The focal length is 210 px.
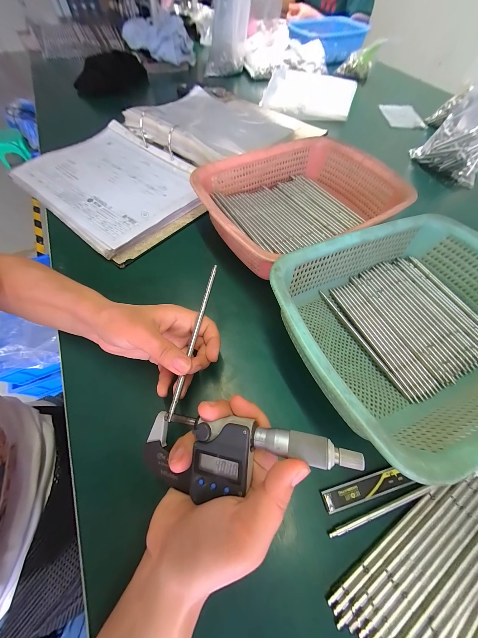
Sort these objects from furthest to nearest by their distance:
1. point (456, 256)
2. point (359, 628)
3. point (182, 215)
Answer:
point (182, 215), point (456, 256), point (359, 628)

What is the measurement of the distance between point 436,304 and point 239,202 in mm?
315

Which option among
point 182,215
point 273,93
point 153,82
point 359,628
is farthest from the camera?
point 153,82

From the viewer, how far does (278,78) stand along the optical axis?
1.945 ft

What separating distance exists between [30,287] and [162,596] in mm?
279

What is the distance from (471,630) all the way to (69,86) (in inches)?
44.48

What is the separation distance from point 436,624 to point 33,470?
1.291 ft

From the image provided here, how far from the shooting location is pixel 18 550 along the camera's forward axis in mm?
209

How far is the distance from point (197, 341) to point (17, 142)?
194.9 cm

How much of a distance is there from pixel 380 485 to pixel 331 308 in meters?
0.19

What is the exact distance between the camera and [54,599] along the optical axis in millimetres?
217

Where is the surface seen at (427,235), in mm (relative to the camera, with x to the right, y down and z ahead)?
(261, -115, 292)

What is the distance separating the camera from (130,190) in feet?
1.22

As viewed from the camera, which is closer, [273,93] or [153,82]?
[273,93]

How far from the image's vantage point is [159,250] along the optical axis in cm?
33.3

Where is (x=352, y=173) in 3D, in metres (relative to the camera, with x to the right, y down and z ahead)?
(0.199, -0.254, 0.370)

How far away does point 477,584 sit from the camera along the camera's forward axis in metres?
0.17

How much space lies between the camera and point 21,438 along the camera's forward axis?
0.25m

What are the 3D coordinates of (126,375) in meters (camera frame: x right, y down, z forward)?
(-0.141, 0.071, 0.264)

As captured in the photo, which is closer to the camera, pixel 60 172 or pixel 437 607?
pixel 437 607

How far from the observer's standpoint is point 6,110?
113.8cm

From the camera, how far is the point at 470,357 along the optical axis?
247mm

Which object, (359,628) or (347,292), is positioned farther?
(347,292)
